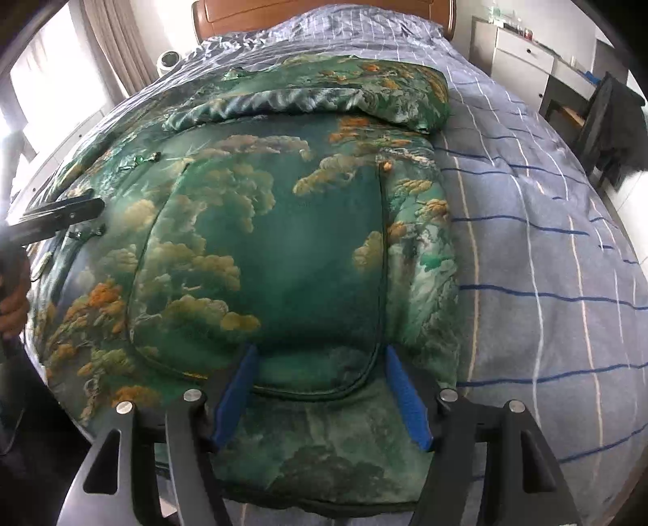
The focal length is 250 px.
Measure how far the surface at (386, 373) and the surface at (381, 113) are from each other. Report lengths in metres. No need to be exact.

around 0.21 m

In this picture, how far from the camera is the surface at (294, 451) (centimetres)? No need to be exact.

around 9 cm

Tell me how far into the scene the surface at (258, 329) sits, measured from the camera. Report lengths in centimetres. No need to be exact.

around 10 cm

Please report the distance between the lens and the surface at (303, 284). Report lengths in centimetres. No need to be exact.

around 11 cm

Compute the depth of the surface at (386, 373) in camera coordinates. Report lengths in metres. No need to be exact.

around 0.10 m

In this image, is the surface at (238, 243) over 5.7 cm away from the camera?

yep

